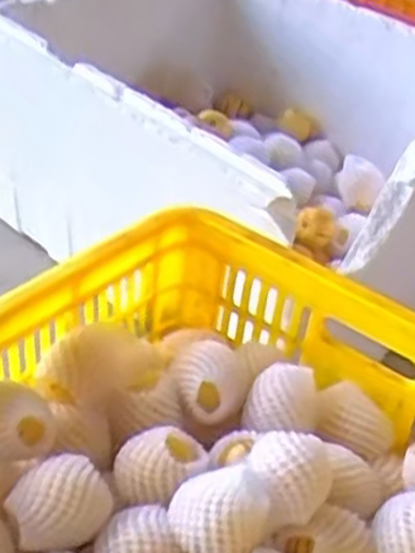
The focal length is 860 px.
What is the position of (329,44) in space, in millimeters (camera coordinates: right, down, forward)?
(168, -315, 1231)

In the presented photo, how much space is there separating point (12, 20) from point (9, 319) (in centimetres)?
57.1

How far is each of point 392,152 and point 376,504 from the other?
0.769 metres

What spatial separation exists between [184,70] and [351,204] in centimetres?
35.8

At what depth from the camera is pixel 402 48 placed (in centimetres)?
114.7

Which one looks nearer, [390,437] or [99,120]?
[390,437]

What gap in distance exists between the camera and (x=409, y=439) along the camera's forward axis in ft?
2.303

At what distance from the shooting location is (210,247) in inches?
29.55

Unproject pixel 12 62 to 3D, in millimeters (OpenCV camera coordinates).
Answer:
(-233, -252, 1060)

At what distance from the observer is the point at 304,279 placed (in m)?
0.693

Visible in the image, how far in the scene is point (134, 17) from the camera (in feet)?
4.259

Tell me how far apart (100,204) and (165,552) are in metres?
0.571

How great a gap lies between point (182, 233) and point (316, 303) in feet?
0.453

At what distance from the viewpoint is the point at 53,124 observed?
41.53 inches

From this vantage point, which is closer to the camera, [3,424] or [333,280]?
[3,424]

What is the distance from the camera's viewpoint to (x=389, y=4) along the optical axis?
3.949 ft

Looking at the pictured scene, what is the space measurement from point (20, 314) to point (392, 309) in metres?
0.286

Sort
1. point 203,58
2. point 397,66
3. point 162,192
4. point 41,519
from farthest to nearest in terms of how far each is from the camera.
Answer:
point 203,58 → point 397,66 → point 162,192 → point 41,519

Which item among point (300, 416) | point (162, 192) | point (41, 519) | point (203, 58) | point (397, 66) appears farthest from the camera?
point (203, 58)

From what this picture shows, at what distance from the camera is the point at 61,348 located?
642 mm

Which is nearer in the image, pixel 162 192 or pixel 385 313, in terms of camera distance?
pixel 385 313

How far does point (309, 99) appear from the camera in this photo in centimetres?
130.2

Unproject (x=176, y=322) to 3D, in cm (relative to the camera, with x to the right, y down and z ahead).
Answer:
(-2.9, 4.3, 80.7)
